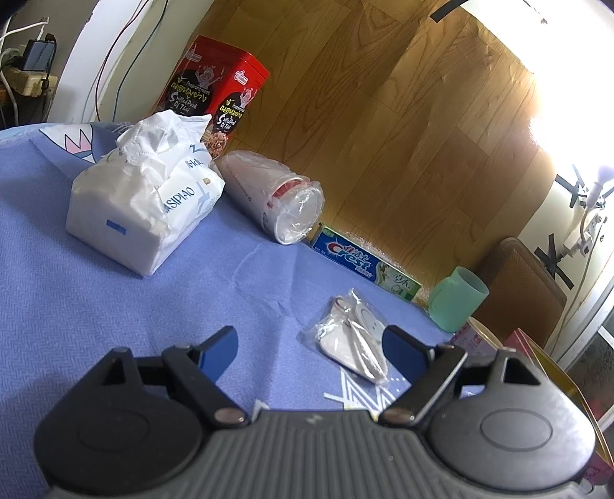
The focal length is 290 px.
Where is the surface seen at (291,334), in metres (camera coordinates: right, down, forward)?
(-0.017, 0.053, 0.210)

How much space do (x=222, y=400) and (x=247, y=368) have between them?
3.78 inches

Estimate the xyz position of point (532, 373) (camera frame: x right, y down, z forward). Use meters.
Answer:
(0.069, 0.035, 0.066)

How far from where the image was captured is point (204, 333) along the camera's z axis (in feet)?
0.524

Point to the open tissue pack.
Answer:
(142,207)

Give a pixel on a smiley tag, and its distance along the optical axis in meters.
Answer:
(355,338), 0.236 meters

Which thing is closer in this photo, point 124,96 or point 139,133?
point 139,133

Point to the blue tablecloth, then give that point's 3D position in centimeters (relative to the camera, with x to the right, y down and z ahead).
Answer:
(115, 307), at (-11.2, 2.5, 13.1)

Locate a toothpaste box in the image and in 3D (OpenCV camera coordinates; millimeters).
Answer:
[365,265], at (77, 3, 429)

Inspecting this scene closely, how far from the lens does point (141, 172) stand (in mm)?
145

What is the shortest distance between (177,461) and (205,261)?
0.195m

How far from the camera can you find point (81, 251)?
0.142 metres

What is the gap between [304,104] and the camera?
16.26 inches

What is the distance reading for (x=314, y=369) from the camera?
0.190 metres

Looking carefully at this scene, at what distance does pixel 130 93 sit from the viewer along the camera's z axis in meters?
0.386

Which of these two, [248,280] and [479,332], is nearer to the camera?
[248,280]

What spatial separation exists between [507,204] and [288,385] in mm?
526

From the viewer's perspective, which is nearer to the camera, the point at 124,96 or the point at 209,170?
the point at 209,170

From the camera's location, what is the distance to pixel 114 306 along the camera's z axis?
0.132 m

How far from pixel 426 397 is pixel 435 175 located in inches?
18.29

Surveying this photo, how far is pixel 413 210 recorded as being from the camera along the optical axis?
478 millimetres
